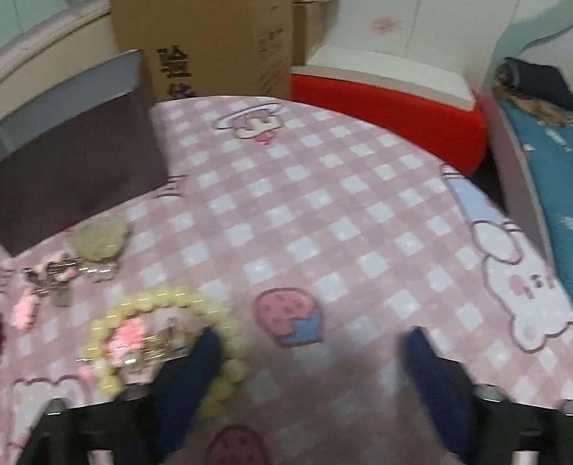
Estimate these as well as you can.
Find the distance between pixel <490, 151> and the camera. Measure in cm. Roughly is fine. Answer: 107
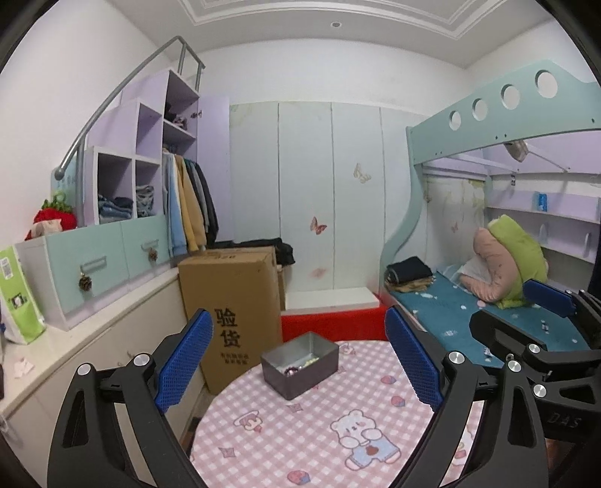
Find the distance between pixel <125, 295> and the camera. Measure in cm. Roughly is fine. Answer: 74
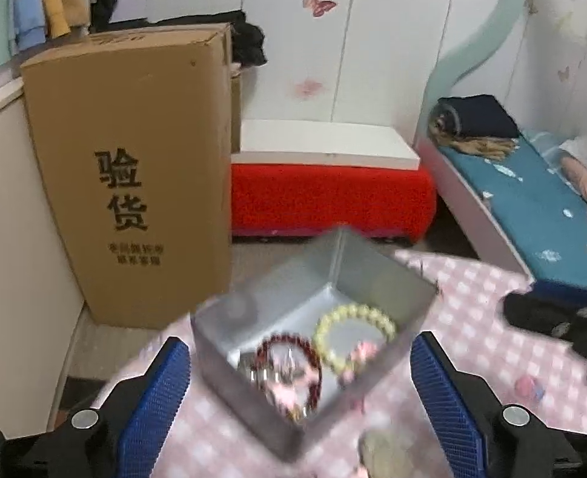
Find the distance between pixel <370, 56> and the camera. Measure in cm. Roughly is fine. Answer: 134
